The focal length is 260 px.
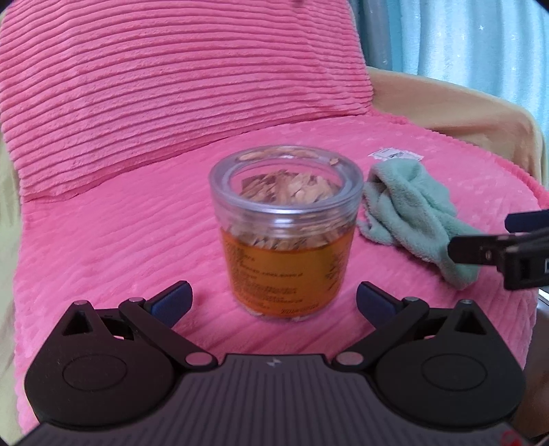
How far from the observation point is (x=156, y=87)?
340 millimetres

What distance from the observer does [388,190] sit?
0.747 feet

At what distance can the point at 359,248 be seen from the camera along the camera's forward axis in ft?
0.727

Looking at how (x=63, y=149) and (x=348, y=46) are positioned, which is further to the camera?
(x=348, y=46)

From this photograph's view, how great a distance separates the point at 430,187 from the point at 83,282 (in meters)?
0.343

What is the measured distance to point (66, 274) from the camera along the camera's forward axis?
194 millimetres

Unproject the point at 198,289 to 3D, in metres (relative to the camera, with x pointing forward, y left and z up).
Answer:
(0.189, 0.061, -0.044)

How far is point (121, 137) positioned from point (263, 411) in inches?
16.77

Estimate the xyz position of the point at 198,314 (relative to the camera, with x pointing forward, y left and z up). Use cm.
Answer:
(17.2, 5.6, -5.8)

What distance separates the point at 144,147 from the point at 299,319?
368mm

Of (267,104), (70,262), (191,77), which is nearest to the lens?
(70,262)

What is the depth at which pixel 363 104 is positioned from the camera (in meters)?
0.666

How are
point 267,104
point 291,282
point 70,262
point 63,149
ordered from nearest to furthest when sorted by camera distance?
1. point 291,282
2. point 70,262
3. point 63,149
4. point 267,104

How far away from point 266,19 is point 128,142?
1.228ft

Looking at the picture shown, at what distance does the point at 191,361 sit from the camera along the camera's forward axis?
6.2 centimetres

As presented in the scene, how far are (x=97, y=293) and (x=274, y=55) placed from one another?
1.686 ft

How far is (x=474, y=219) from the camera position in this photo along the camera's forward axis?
9.85 inches

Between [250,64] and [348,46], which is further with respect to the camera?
[348,46]

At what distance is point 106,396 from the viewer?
0.042 m

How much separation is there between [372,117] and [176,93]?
511mm

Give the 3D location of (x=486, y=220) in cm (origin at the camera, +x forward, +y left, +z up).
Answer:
(24.7, -25.6, 1.3)

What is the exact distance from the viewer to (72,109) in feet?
0.880

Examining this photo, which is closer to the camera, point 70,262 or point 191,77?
point 70,262
